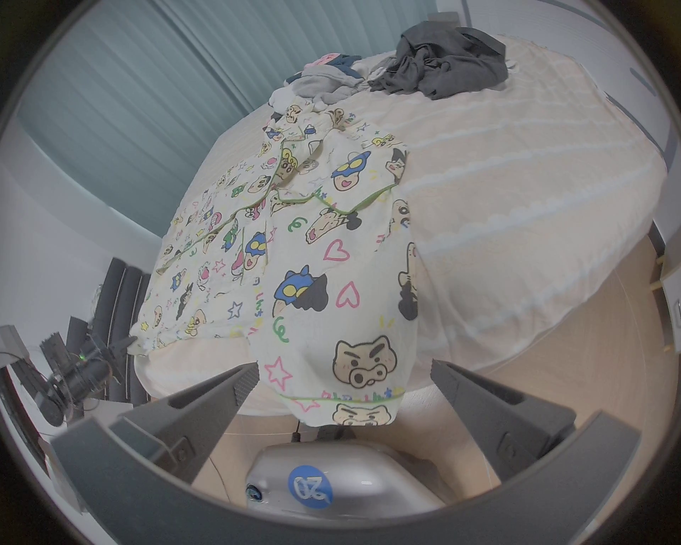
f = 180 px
- depth reading for pixel (x=456, y=297): 12.7 centimeters.
- pixel (x=477, y=236) observed depth: 13.3 centimeters.
- farther of pixel (x=376, y=262) and pixel (x=225, y=201): Pixel (x=225, y=201).
